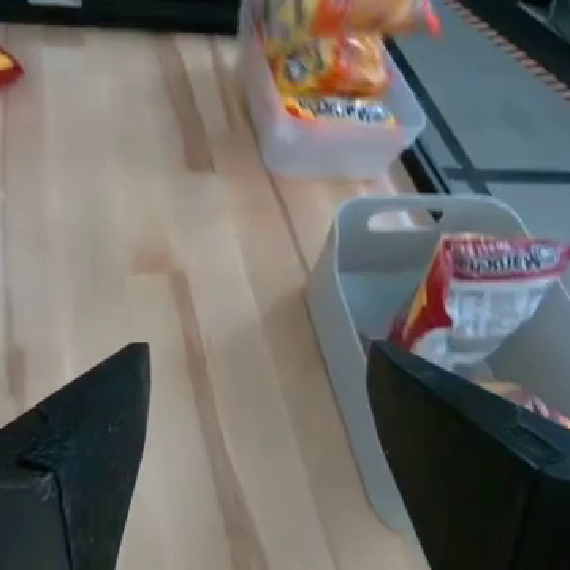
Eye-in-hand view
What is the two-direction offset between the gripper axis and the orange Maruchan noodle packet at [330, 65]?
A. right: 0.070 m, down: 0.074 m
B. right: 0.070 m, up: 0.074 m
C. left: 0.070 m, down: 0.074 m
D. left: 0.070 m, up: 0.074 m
B
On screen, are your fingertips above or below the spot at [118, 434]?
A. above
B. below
A
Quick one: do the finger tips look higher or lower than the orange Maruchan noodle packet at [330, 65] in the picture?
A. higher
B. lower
B
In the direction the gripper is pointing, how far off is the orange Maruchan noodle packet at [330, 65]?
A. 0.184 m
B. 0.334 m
B
